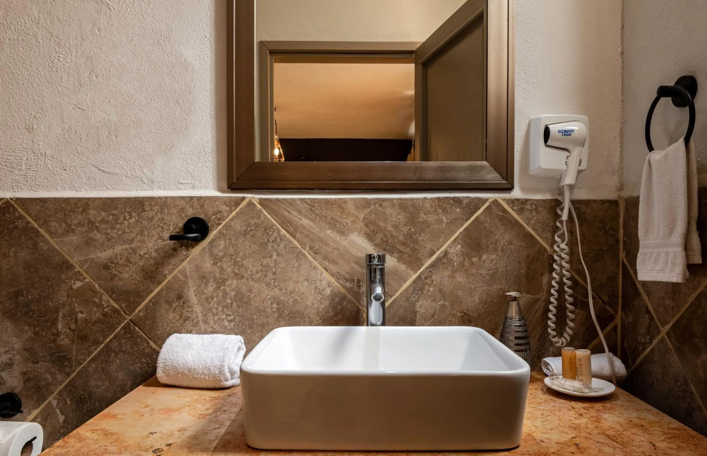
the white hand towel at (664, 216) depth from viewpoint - 101.0cm
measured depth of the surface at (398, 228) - 124.3cm
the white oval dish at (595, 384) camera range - 109.6cm
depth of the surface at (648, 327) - 113.0cm
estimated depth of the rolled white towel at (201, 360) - 110.2cm
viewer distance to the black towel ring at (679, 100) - 104.0cm
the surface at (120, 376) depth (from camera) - 122.9cm
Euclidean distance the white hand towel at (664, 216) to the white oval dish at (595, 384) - 36.4cm
